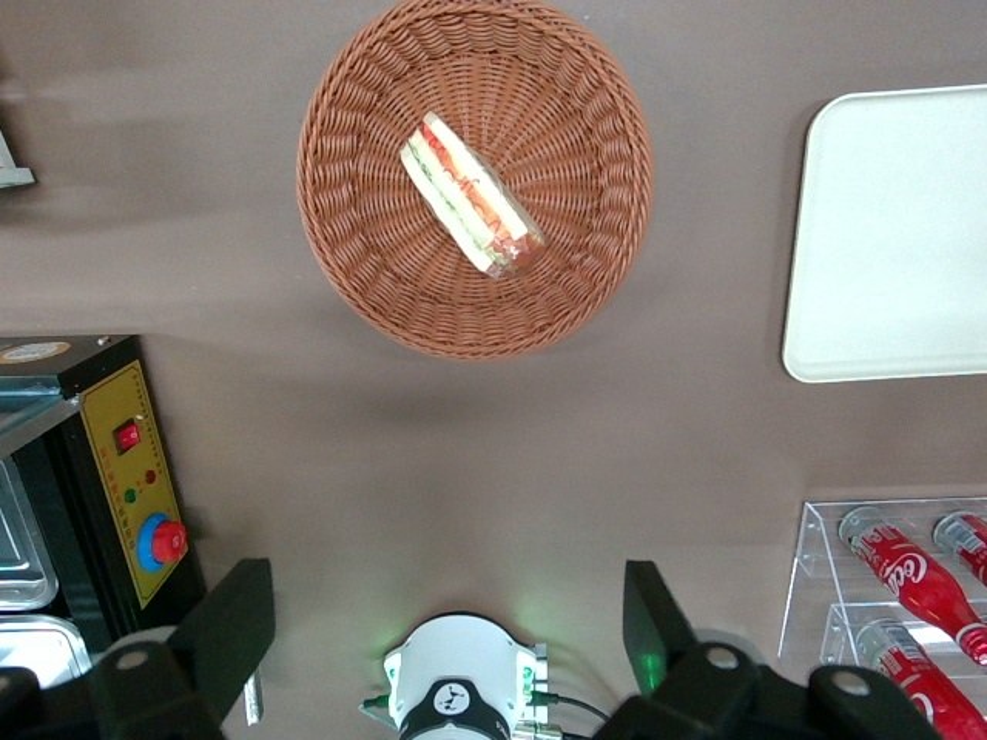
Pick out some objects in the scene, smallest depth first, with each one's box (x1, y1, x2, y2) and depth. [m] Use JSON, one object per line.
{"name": "wrapped sandwich", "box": [401, 113, 544, 278], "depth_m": 0.437}
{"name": "brown wicker basket", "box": [298, 0, 652, 359], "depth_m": 0.501}
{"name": "white rectangular tray", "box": [783, 85, 987, 382], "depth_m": 0.569}
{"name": "red soda bottle", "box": [839, 506, 987, 666], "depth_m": 0.572}
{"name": "red soda bottle", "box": [856, 620, 987, 740], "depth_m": 0.604}
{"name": "clear acrylic rack", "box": [779, 498, 987, 715], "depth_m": 0.711}

